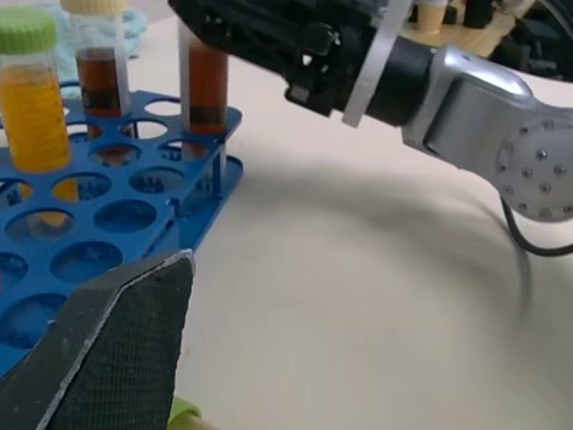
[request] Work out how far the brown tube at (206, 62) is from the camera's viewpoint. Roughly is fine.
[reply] The brown tube at (206, 62) has a depth from the camera of 12 in.
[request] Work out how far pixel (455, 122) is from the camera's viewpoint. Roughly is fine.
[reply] Pixel (455, 122) has a depth from the camera of 12 in.
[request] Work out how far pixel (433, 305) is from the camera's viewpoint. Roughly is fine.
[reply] Pixel (433, 305) has a depth from the camera of 11 in.
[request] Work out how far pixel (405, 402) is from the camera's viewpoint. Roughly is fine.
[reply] Pixel (405, 402) has a depth from the camera of 9 in.
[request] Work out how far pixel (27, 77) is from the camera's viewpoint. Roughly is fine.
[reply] Pixel (27, 77) has a depth from the camera of 11 in.
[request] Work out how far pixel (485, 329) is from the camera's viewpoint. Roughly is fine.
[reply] Pixel (485, 329) has a depth from the camera of 11 in.
